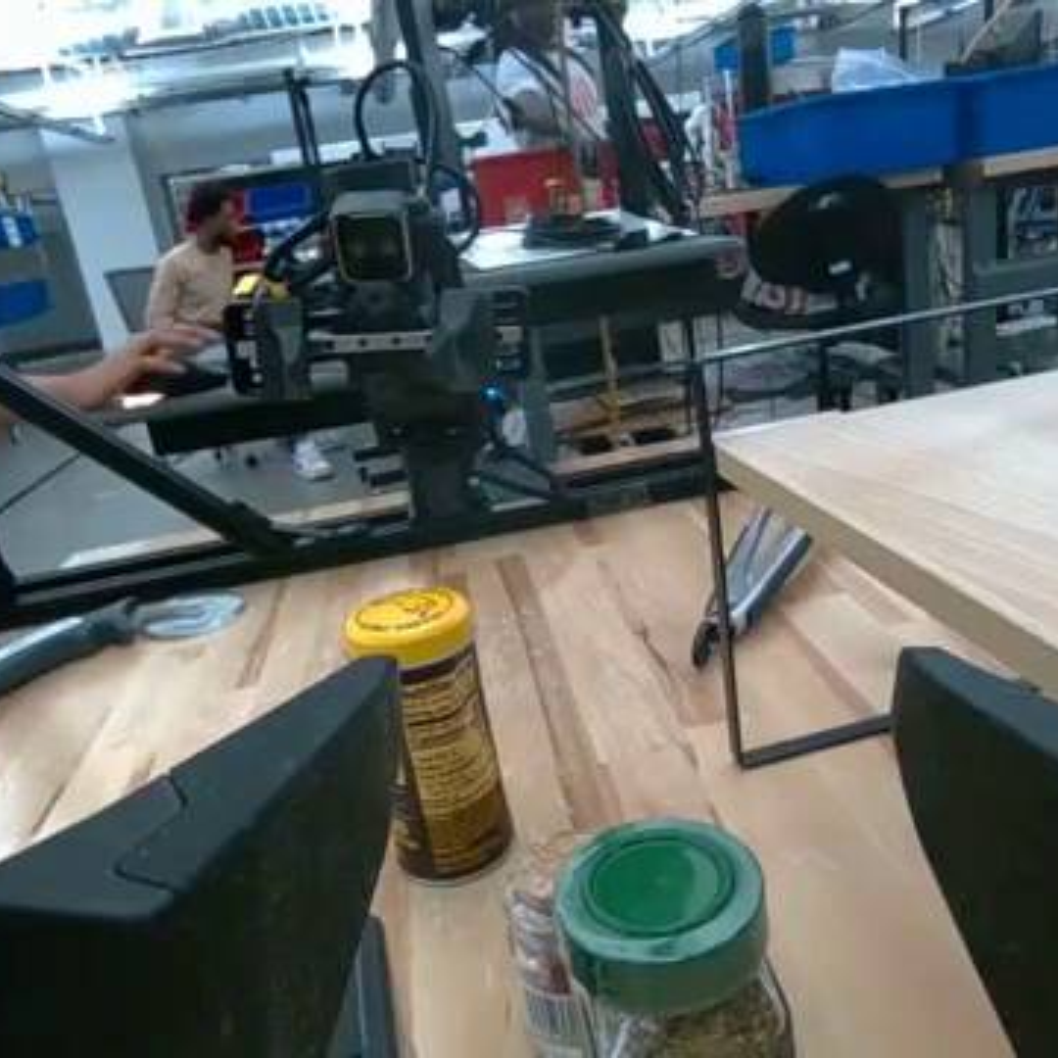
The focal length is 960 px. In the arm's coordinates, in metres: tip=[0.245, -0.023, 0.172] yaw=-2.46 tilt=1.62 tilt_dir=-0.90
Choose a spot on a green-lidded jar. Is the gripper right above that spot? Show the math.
Green-lidded jar: at (659, 938)
Going straight down, the gripper lands: below the image
Error right in the image ≈ -0.004 m
Error up in the image ≈ 0.055 m
Image right, in the arm's axes = (cos(yaw), sin(yaw)) = (cos(-2.46), sin(-2.46)) = (-0.777, -0.630)
Image up, in the arm's axes = (-sin(yaw), cos(yaw)) = (0.630, -0.777)
Move = error right × image right + error up × image up = -0.004 × (-0.777, -0.630) + 0.055 × (0.630, -0.777) = (0.038, -0.040) m
Target = tip + move = (0.245, -0.023) + (0.038, -0.040) = (0.283, -0.063) m
Length of the move = √(0.038² + (-0.040)²) = 0.055 m
Lined up (within 0.02 m)? 0.055 ≥ 0.02, so no
